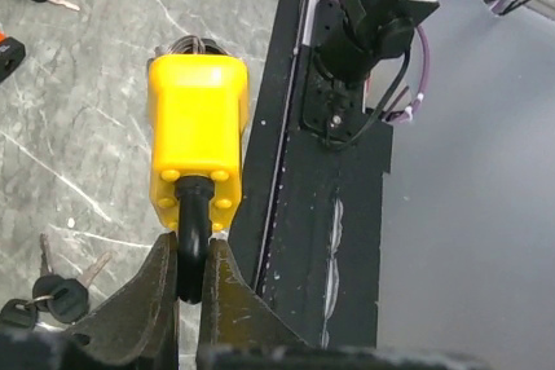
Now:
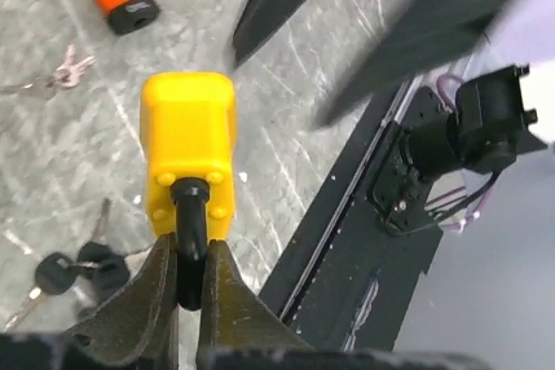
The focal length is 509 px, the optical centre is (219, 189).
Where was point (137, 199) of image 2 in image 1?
[71, 222]
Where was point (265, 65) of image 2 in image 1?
[151, 49]
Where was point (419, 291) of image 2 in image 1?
[388, 191]
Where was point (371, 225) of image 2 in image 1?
[316, 150]
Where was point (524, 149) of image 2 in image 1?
[421, 17]
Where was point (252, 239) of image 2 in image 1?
hidden
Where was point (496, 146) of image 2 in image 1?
[389, 27]
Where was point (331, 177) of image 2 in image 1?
[260, 123]
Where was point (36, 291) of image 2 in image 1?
hidden
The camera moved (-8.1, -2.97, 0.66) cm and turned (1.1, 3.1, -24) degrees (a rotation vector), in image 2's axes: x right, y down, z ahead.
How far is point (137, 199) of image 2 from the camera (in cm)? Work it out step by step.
In image 1: (71, 222)
Lens distortion: small
Corrected for the turn = (71, 222) rotated by (-1.1, -3.1, 24) degrees = (39, 162)
Parallax in x = 39 − 137 = -98 px
Pixels from centre = 39 − 219 = -180 px
Depth = (focal length × move right − pixels from centre × move ahead) / parallax = (509 × (-8.1) − (-180) × 0.66) / (-98) = (-4122.9 − (-118.8)) / (-98) = -4004.1 / (-98) = 40.9 cm
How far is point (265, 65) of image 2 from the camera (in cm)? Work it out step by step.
In image 1: (151, 49)
Lens distortion: small
Corrected for the turn = (151, 49) rotated by (-1.1, -3.1, 24) degrees = (185, 37)
Parallax in x = 185 − 265 = -80 px
Pixels from centre = 185 − 219 = -34 px
Depth = (focal length × move right − pixels from centre × move ahead) / parallax = (509 × (-8.1) − (-34) × 0.66) / (-80) = (-4122.9 − (-22.44)) / (-80) = -4100.46 / (-80) = 51.3 cm
